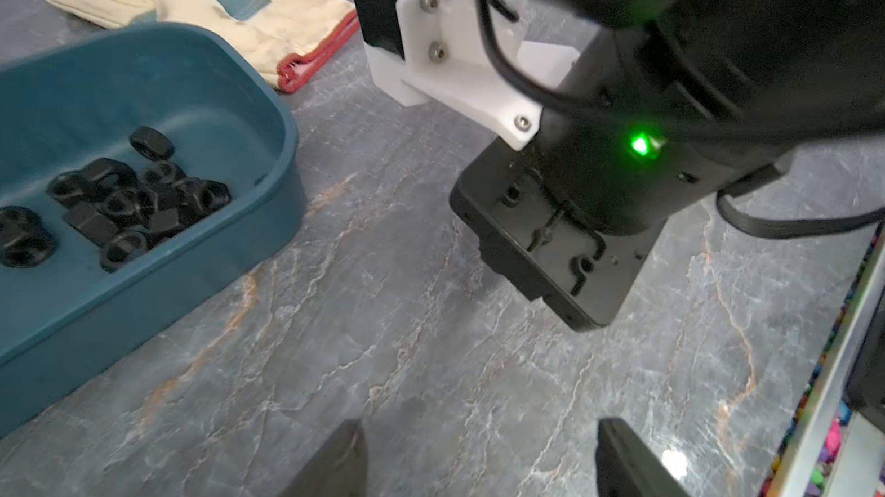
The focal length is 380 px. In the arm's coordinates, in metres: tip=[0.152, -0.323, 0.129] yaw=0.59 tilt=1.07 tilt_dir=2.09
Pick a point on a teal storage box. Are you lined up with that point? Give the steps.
Teal storage box: at (30, 330)
Spot straight below the gripper: (449, 469)
Error right in the image ~ -0.166 m
Error up in the image ~ 0.039 m
Image right, in the arm's axes = (cos(yaw), sin(yaw)) = (cos(0.59), sin(0.59)) = (0.831, 0.556)
Image up, in the arm's axes = (-sin(yaw), cos(yaw)) = (-0.556, 0.831)
Move = error right * image right + error up * image up = -0.166 * (0.831, 0.556) + 0.039 * (-0.556, 0.831) = (-0.160, -0.060) m
Target = tip + move = (0.152, -0.323) + (-0.160, -0.060) = (-0.008, -0.383) m
Distance to move = sqrt((-0.160)**2 + (-0.060)**2) = 0.171 m
Lined up (within 0.02 m)? 0.171 >= 0.02, so no
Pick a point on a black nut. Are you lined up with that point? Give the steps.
Black nut: at (151, 142)
Spot straight below the gripper: (449, 469)
Error right in the image ~ -0.204 m
Error up in the image ~ 0.172 m
Image right, in the arm's axes = (cos(yaw), sin(yaw)) = (cos(0.59), sin(0.59)) = (0.831, 0.556)
Image up, in the arm's axes = (-sin(yaw), cos(yaw)) = (-0.556, 0.831)
Move = error right * image right + error up * image up = -0.204 * (0.831, 0.556) + 0.172 * (-0.556, 0.831) = (-0.265, 0.030) m
Target = tip + move = (0.152, -0.323) + (-0.265, 0.030) = (-0.113, -0.293) m
Distance to move = sqrt((-0.265)**2 + 0.030**2) = 0.267 m
Lined up (within 0.02 m)? 0.267 >= 0.02, so no
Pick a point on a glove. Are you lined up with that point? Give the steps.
Glove: at (286, 23)
Spot straight below the gripper: (449, 469)
Error right in the image ~ -0.160 m
Error up in the image ~ 0.325 m
Image right, in the arm's axes = (cos(yaw), sin(yaw)) = (cos(0.59), sin(0.59)) = (0.831, 0.556)
Image up, in the arm's axes = (-sin(yaw), cos(yaw)) = (-0.556, 0.831)
Move = error right * image right + error up * image up = -0.160 * (0.831, 0.556) + 0.325 * (-0.556, 0.831) = (-0.314, 0.181) m
Target = tip + move = (0.152, -0.323) + (-0.314, 0.181) = (-0.162, -0.142) m
Distance to move = sqrt((-0.314)**2 + 0.181**2) = 0.362 m
Lined up (within 0.02 m)? 0.362 >= 0.02, so no
